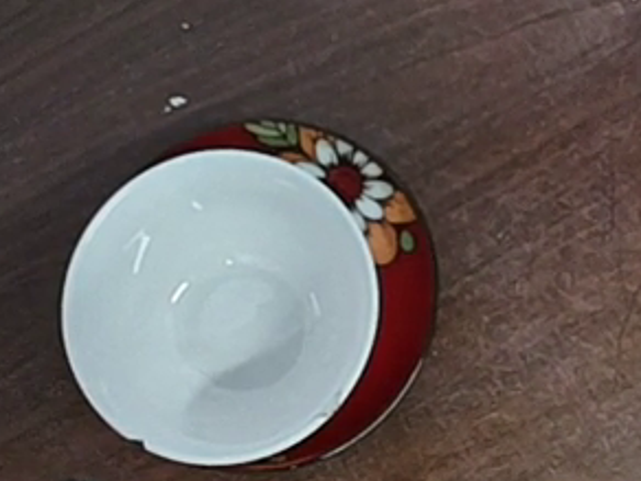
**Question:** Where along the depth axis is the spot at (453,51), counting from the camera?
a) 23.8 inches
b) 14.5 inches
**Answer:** b

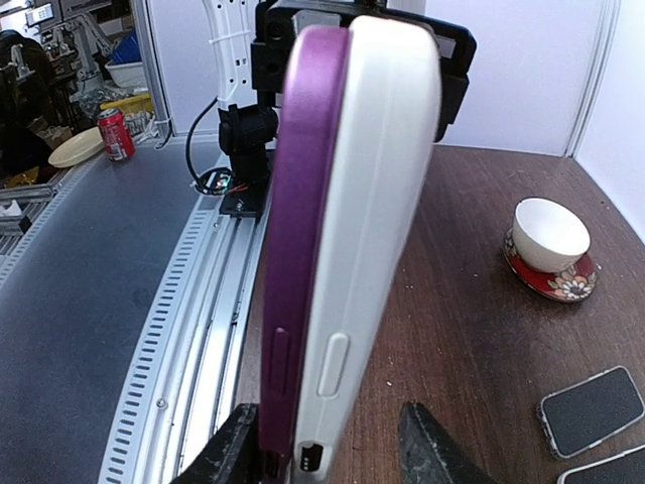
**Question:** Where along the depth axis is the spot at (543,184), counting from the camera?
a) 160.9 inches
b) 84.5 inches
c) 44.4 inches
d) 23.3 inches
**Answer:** d

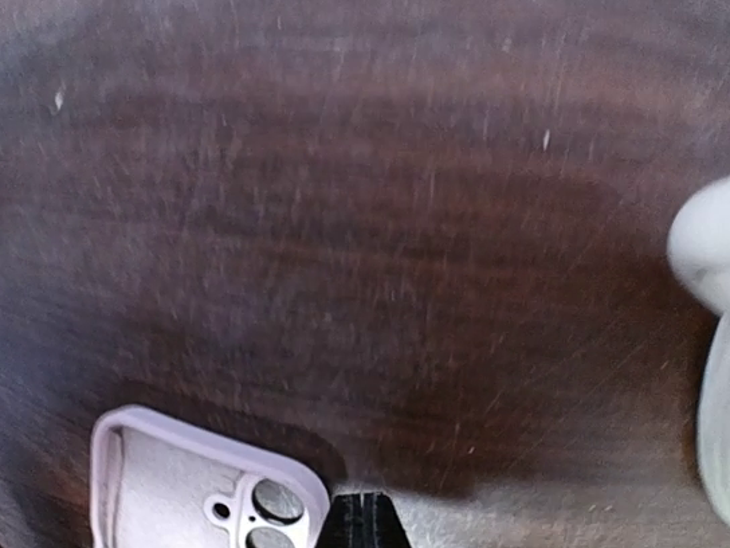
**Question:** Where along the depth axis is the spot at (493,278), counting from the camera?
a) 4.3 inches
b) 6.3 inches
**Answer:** a

